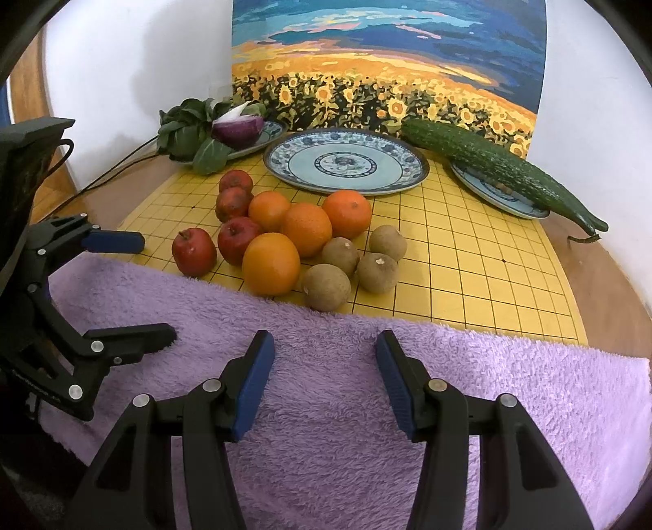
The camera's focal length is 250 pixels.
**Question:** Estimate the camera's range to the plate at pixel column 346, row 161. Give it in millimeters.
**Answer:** 261 millimeters

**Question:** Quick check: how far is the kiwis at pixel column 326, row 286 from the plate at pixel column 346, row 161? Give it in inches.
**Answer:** 7.4 inches

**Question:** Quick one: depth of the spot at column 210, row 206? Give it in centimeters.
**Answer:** 21.4 centimeters

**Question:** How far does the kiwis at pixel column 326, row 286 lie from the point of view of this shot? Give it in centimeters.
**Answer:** 12.8 centimeters

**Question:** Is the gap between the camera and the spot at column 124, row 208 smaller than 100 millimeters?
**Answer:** no

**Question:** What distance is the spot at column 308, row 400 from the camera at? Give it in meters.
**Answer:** 0.103 meters

